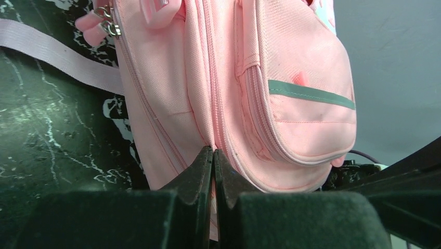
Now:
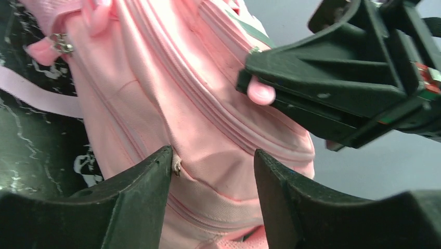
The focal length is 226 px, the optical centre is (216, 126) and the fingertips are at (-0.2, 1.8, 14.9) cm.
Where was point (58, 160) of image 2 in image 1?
[86, 105]
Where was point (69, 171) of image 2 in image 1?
[99, 116]
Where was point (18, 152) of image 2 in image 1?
[47, 99]
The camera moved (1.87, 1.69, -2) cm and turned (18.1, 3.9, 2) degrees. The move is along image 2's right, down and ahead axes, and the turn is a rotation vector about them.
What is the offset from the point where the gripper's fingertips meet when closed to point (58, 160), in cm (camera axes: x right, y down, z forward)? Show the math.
In image 1: (86, 105)
Lens distortion: small
With the camera's turn undone = (86, 105) rotated by (-18.1, -3.9, -2) degrees = (62, 183)
Shift in y = 183 - 160 = 23 px
Pixels from centre = 183 - 126 = 57 px
Depth = (focal length · move down - pixels from centre · move ahead) / shift = (226 · 1.69 - 57 · (-2)) / 23 = (381.94 - (-114)) / 23 = 495.94 / 23 = 21.6 cm
Right of the camera ≈ -15.4 cm
Down from the camera ≈ 3.2 cm
Offset = (right, down, depth) - fingertips = (-15.4, 3.2, 21.6) - (-0.2, 1.8, 14.9) = (-15.2, 1.4, 6.7) cm
Would closing now pinch that exact spot? no
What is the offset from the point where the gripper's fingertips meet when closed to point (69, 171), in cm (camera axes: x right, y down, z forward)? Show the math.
In image 1: (99, 116)
Lens distortion: small
With the camera's turn undone = (99, 116) rotated by (-18.1, -3.9, -2) degrees = (74, 195)
Shift in y = 195 - 171 = 24 px
Pixels from centre = 195 - 126 = 69 px
Depth = (focal length · move down - pixels from centre · move ahead) / shift = (226 · 1.69 - 69 · (-2)) / 24 = (381.94 - (-138)) / 24 = 519.94 / 24 = 21.7 cm
Right of the camera ≈ -14.3 cm
Down from the camera ≈ 4.4 cm
Offset = (right, down, depth) - fingertips = (-14.3, 4.4, 21.7) - (-0.2, 1.8, 14.9) = (-14.1, 2.6, 6.8) cm
Would closing now pinch that exact spot? no
